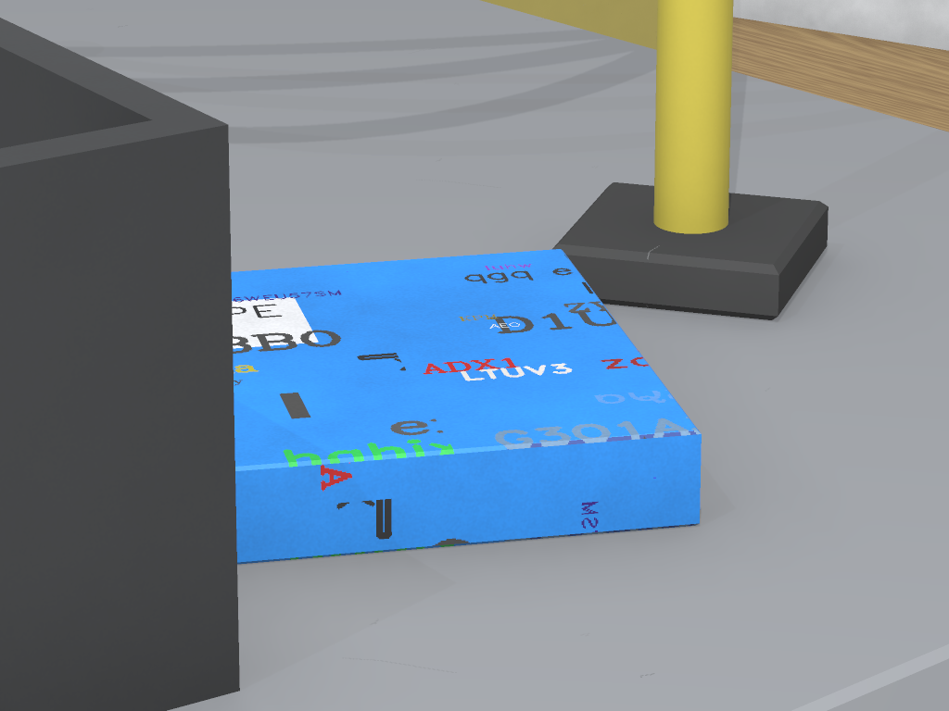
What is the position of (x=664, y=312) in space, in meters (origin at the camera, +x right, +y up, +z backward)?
(0.049, 0.011, -1.059)

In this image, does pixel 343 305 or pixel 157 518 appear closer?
pixel 157 518

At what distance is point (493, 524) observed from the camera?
2.997 feet

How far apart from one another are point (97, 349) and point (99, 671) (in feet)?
0.22

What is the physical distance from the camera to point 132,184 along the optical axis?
79.3 centimetres

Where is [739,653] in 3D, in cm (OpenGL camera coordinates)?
(5.5, -6.2, -86.0)

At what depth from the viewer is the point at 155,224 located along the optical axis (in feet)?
2.62

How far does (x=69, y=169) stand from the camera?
78.4 centimetres

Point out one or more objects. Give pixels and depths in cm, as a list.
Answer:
- box (445,410): 92.9 cm

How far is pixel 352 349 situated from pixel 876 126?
29.4cm

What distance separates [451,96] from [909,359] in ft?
0.84

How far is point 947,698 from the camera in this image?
866 mm

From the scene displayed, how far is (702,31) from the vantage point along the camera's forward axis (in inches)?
41.46

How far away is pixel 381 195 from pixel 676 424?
248 mm

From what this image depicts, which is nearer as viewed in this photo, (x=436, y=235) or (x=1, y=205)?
(x=1, y=205)

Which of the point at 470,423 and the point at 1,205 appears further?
the point at 470,423

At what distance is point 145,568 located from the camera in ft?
2.69

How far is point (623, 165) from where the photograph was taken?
117.7cm
